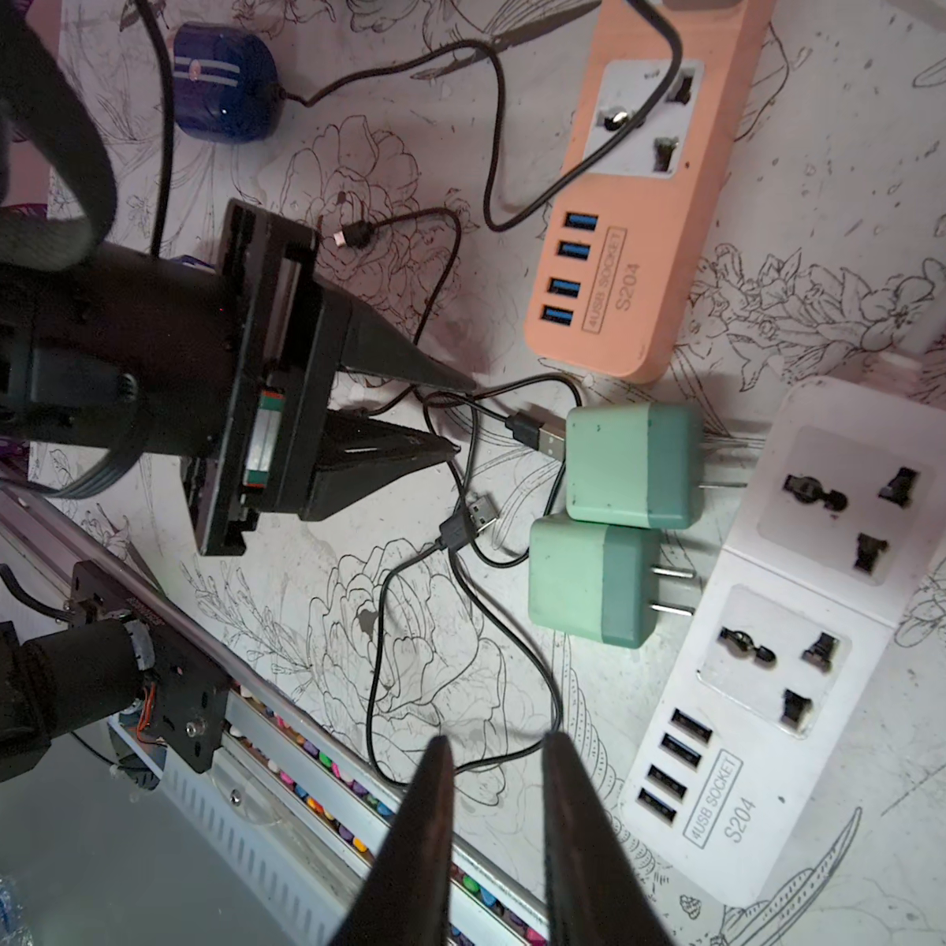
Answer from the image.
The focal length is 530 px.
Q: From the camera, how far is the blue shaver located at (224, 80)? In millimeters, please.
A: 288
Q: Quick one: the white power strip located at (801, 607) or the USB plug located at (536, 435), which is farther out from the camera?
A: USB plug
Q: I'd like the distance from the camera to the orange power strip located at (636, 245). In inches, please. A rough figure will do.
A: 7
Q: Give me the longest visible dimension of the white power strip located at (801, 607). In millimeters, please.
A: 171
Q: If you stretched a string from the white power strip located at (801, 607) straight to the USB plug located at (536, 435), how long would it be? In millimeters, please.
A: 113
